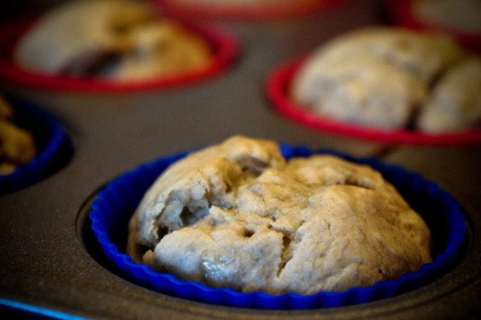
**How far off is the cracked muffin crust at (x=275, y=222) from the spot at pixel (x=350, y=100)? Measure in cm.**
7.7 cm

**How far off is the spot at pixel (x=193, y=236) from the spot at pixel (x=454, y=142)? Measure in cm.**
8.4 cm

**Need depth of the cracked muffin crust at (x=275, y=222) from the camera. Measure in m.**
0.148 m

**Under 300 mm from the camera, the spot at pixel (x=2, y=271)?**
yes

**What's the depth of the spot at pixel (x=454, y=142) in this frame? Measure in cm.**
20.4 cm

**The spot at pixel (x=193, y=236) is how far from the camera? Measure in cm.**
14.8 cm

